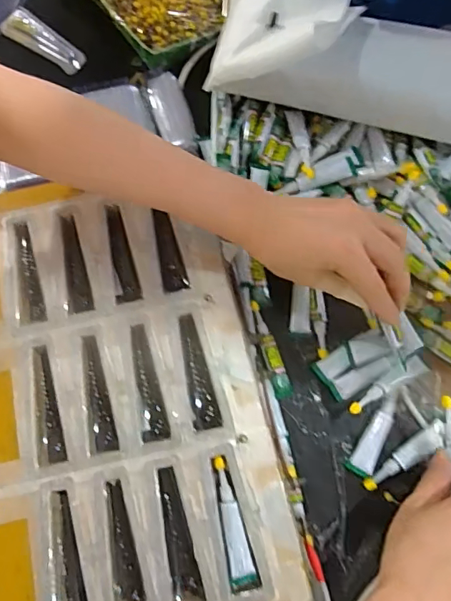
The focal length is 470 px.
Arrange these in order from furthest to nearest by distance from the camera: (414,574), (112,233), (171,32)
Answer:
(171,32) → (112,233) → (414,574)

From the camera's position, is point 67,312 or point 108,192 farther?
point 67,312

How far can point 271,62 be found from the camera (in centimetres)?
39.2

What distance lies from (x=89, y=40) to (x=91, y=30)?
14 mm

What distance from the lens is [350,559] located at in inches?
16.38

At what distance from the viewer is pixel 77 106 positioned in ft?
0.99

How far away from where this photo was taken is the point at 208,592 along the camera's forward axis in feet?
1.20

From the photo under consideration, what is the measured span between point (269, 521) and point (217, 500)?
40mm

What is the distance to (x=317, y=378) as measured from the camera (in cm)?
43.9

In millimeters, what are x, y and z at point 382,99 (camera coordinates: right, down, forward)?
(134, -187, 437)

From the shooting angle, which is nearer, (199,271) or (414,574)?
(414,574)

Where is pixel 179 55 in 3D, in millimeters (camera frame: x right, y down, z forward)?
(-53, -259, 461)

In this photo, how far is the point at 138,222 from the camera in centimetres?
41.0

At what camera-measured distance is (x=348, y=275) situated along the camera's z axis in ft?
1.14

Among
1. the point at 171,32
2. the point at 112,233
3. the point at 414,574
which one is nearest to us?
the point at 414,574

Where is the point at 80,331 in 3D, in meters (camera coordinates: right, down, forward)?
(-0.128, 0.023, 0.384)

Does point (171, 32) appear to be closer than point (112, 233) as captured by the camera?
No

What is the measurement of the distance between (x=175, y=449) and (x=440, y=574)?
180 millimetres

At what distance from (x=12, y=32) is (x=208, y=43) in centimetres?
22.3

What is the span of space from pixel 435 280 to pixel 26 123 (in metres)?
0.36

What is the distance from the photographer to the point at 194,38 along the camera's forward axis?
0.47 meters

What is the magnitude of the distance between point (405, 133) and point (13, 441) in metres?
0.44

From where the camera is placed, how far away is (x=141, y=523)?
14.42 inches
